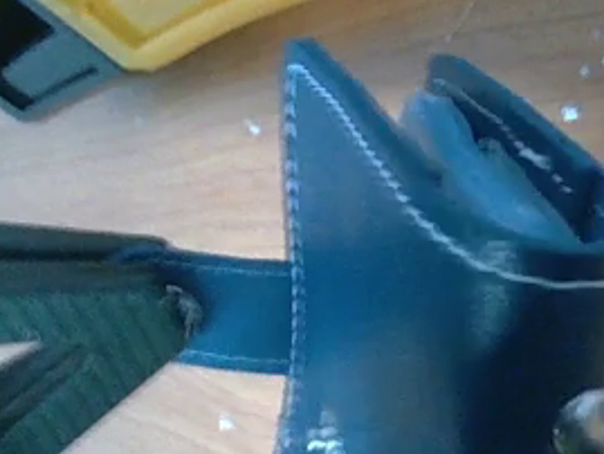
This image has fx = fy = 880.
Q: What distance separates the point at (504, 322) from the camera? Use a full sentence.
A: In this image, the depth of the point at (504, 322) is roughly 0.070 m.
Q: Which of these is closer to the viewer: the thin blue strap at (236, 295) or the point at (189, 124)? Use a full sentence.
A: Depth-wise, of the thin blue strap at (236, 295) and the point at (189, 124), the nearer is the thin blue strap at (236, 295).
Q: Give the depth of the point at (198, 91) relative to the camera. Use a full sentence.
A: The point at (198, 91) has a depth from the camera of 0.330 m.
